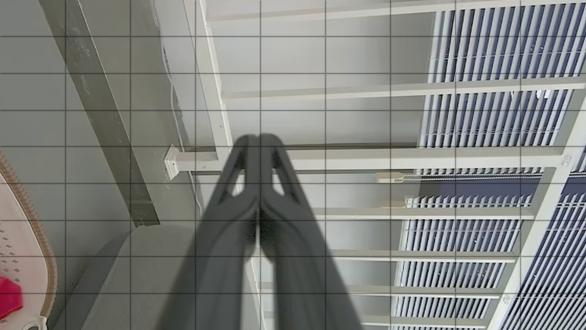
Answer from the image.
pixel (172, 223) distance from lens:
1057 mm
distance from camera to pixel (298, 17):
765 mm
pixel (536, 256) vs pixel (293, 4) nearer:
pixel (293, 4)
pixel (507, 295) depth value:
1304 mm
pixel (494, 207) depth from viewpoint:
1157 mm
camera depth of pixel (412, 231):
1219 mm
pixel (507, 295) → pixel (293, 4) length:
1104 mm
